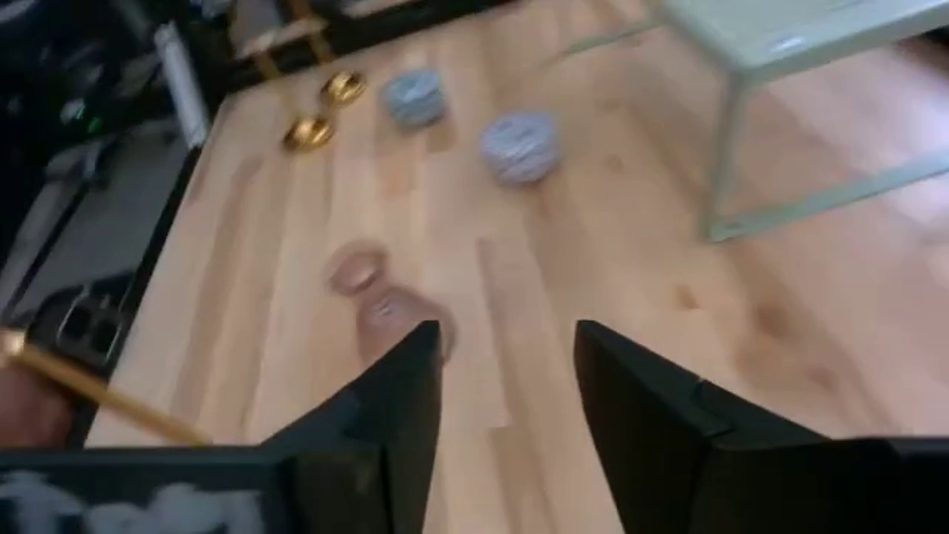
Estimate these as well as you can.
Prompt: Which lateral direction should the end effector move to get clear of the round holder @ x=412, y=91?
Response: right

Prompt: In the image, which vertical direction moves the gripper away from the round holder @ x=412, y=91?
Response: down

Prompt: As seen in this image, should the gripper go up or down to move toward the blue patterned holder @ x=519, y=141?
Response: up

